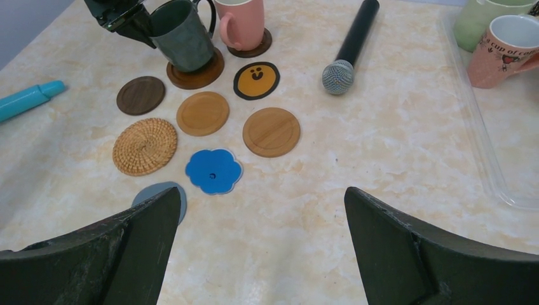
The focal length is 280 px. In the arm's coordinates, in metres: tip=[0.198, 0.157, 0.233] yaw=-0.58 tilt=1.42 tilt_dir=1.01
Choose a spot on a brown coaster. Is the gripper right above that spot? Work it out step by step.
Brown coaster: at (147, 142)
Where the gripper would land: (284, 265)
Offset right in the image ≈ -0.218 m
Offset up in the image ≈ 0.189 m
Image right, in the arm's axes = (cos(yaw), sin(yaw)) = (cos(-0.58), sin(-0.58)) = (0.836, -0.548)
Image up, in the arm's axes = (-sin(yaw), cos(yaw)) = (0.548, 0.836)
Move = offset right × image right + offset up × image up = -0.218 × (0.836, -0.548) + 0.189 × (0.548, 0.836) = (-0.079, 0.277) m
New position = tip + move = (0.198, 0.157) + (-0.079, 0.277) = (0.119, 0.434) m
Distance to move = √((-0.079)² + 0.277²) = 0.288 m
Lined up (within 0.02 m)? 0.288 ≥ 0.02, so no
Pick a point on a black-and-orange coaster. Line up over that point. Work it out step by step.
Black-and-orange coaster: at (257, 79)
Where the gripper would land: (284, 265)
Offset right in the image ≈ -0.040 m
Offset up in the image ≈ 0.313 m
Image right, in the arm's axes = (cos(yaw), sin(yaw)) = (cos(-0.58), sin(-0.58)) = (0.836, -0.548)
Image up, in the arm's axes = (-sin(yaw), cos(yaw)) = (0.548, 0.836)
Move = offset right × image right + offset up × image up = -0.040 × (0.836, -0.548) + 0.313 × (0.548, 0.836) = (0.138, 0.284) m
New position = tip + move = (0.198, 0.157) + (0.138, 0.284) = (0.336, 0.441) m
Distance to move = √(0.138² + 0.284²) = 0.316 m
Lined up already (within 0.02 m)? 0.316 ≥ 0.02, so no
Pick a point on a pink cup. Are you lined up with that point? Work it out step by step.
Pink cup: at (240, 13)
Where the gripper would land: (284, 265)
Offset right in the image ≈ -0.056 m
Offset up in the image ≈ 0.364 m
Image right, in the arm's axes = (cos(yaw), sin(yaw)) = (cos(-0.58), sin(-0.58)) = (0.836, -0.548)
Image up, in the arm's axes = (-sin(yaw), cos(yaw)) = (0.548, 0.836)
Move = offset right × image right + offset up × image up = -0.056 × (0.836, -0.548) + 0.364 × (0.548, 0.836) = (0.153, 0.335) m
New position = tip + move = (0.198, 0.157) + (0.153, 0.335) = (0.351, 0.492) m
Distance to move = √(0.153² + 0.335²) = 0.368 m
Lined up (within 0.02 m)? 0.368 ≥ 0.02, so no
